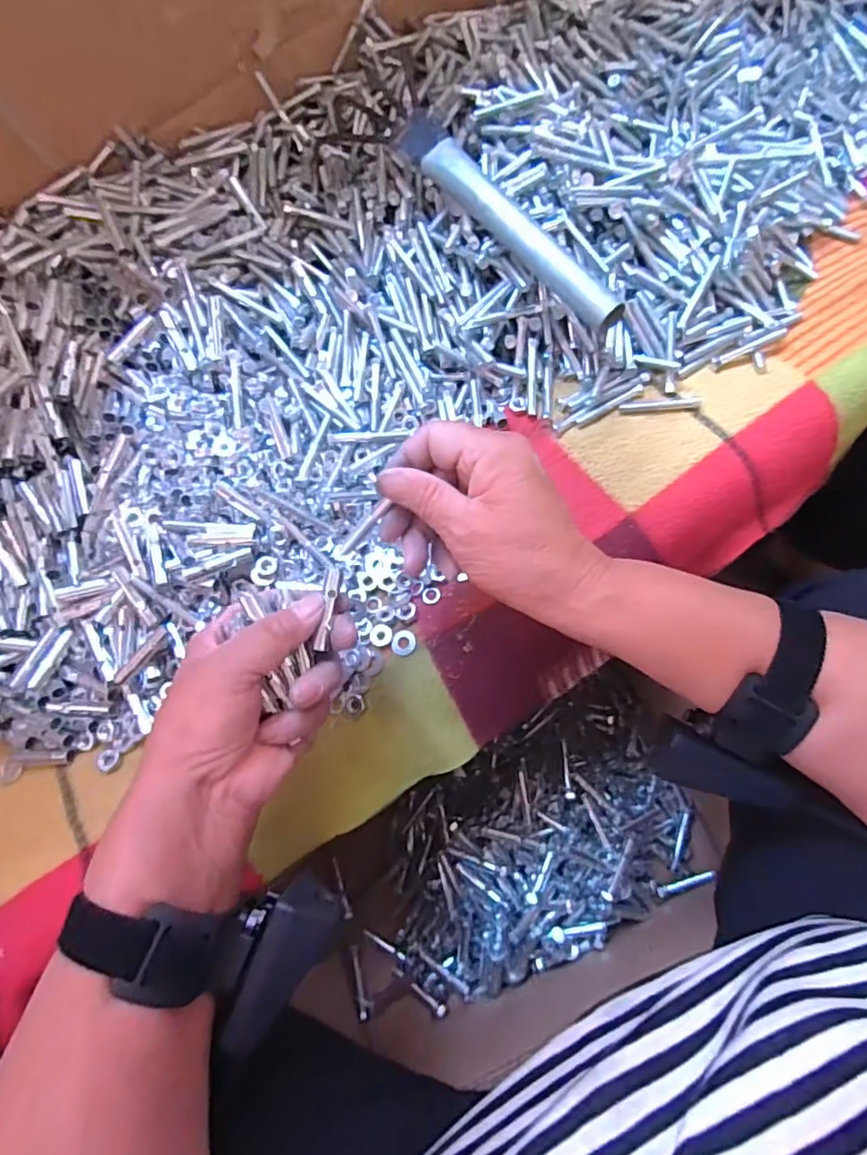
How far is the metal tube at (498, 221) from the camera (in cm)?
39.1
